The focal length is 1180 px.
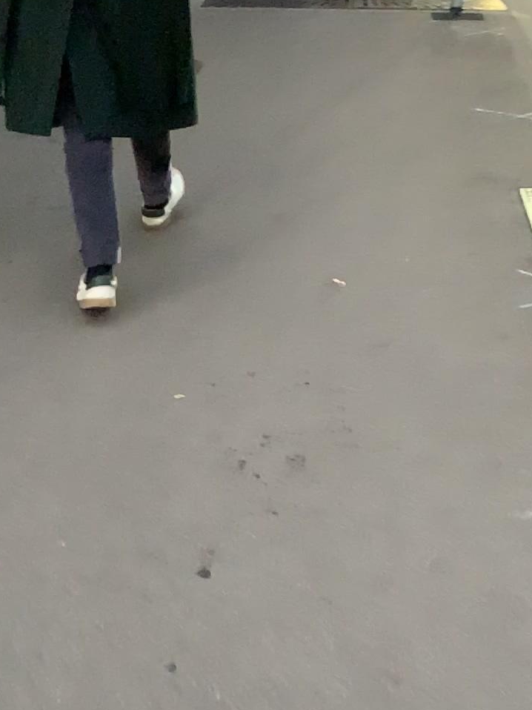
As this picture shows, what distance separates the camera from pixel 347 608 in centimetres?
219

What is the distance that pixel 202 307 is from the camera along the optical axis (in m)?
3.52

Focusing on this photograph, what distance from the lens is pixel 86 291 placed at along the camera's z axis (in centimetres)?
334

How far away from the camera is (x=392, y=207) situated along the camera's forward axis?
14.4 feet

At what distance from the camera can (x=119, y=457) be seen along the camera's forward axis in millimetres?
2702

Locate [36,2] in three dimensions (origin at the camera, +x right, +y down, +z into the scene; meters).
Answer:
(-0.62, -0.95, 3.24)

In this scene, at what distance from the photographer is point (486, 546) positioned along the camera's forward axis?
2.38m

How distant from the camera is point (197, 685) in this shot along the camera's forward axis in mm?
1986

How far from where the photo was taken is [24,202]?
4.43 meters

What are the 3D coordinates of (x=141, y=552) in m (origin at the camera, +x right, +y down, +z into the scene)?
(-0.25, 0.40, 2.35)

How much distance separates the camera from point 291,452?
8.93ft

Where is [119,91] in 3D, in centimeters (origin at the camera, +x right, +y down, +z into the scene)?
(-41, -74, 337)
